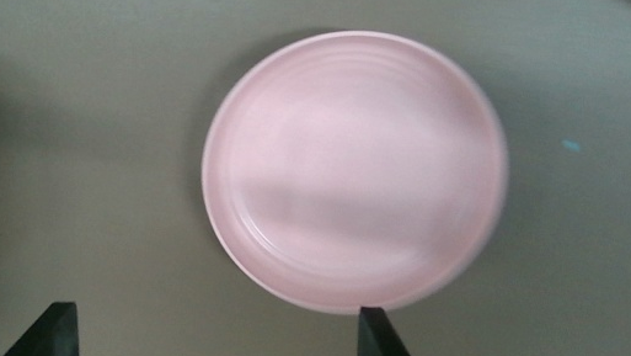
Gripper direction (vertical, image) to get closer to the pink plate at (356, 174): up.
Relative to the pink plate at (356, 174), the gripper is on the left.
